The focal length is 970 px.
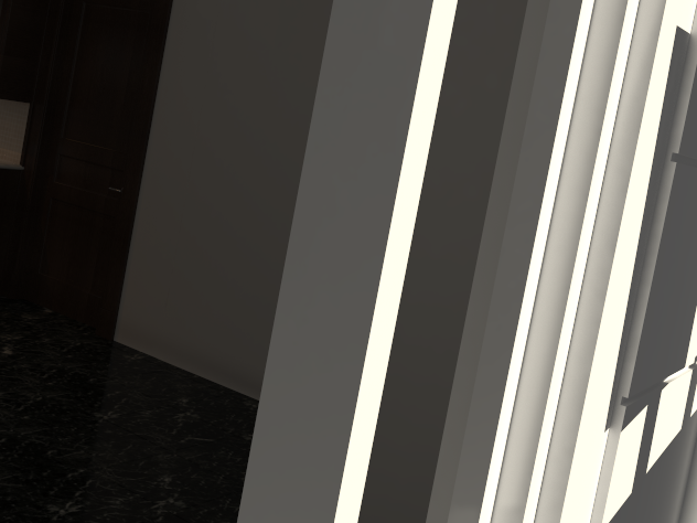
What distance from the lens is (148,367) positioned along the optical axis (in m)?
5.70

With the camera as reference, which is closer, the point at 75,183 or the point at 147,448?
the point at 147,448

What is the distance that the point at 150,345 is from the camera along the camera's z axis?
5963 millimetres

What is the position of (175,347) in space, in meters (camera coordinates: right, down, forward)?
(-1.03, 0.50, 5.84)

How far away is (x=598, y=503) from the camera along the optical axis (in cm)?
218

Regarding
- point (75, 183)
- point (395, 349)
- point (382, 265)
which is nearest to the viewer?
point (382, 265)

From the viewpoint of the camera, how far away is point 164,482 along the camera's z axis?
413 centimetres

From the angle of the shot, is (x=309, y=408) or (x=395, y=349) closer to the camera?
(x=309, y=408)

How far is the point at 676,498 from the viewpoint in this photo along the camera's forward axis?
2919 mm

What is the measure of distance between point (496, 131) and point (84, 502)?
2.10 metres

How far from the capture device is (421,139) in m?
1.27

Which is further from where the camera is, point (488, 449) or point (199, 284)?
point (199, 284)

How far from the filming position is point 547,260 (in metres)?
1.91

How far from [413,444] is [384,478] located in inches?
7.6

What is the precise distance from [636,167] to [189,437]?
3.26m

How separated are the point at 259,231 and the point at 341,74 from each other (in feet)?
13.9

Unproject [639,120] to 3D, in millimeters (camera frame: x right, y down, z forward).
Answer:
(562, -272, 1878)

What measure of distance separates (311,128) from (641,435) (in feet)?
4.52

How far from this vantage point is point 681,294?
238 cm

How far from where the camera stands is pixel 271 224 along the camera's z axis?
5.43 meters

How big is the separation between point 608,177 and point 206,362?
13.4 ft

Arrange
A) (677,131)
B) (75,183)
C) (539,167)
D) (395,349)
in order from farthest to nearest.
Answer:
(75,183)
(395,349)
(677,131)
(539,167)

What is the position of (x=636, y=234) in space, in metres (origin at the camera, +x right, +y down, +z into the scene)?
(0.59, -0.06, 2.02)
